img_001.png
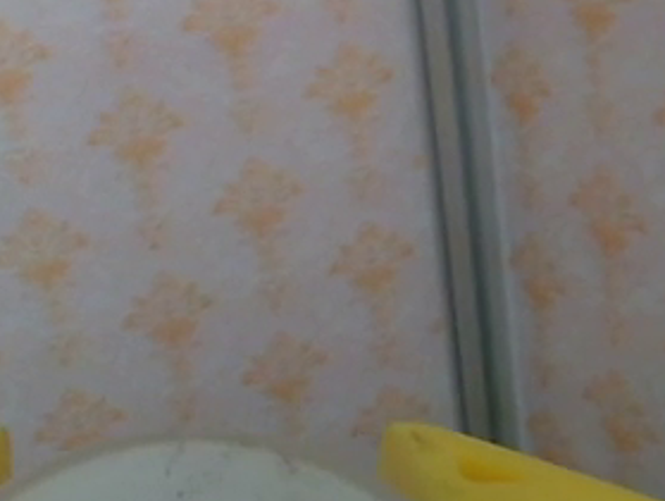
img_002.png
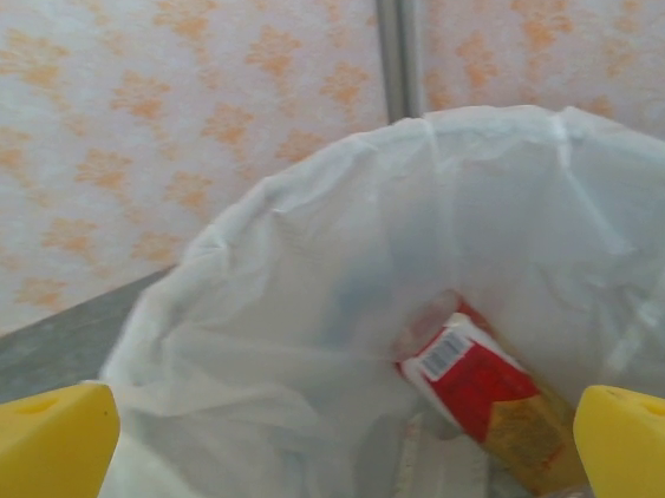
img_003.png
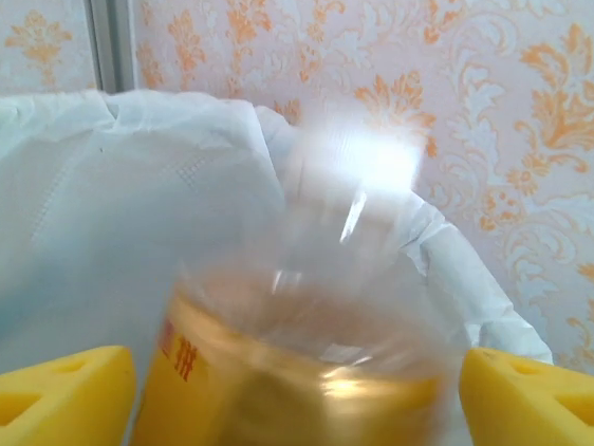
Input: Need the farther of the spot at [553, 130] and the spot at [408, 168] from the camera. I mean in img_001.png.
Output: The spot at [408, 168].
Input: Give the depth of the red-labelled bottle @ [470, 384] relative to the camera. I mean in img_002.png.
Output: 0.280 m.
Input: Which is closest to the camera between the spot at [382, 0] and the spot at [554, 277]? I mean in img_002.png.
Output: The spot at [554, 277].
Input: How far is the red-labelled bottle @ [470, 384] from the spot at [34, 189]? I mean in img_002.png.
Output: 0.469 m.
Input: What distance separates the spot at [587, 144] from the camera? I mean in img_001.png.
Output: 0.529 m.
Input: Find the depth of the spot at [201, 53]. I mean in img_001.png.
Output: 0.563 m.
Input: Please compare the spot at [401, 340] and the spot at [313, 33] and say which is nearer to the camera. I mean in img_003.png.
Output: The spot at [401, 340].
